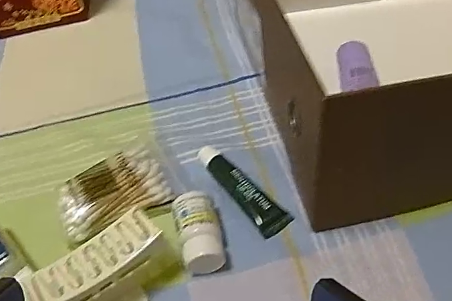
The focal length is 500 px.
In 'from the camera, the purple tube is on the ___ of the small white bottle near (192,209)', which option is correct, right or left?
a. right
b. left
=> a
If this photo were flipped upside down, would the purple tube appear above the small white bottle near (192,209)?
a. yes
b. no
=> b
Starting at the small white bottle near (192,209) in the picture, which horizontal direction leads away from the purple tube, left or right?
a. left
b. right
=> a
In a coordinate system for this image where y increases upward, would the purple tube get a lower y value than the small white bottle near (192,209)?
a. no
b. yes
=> a
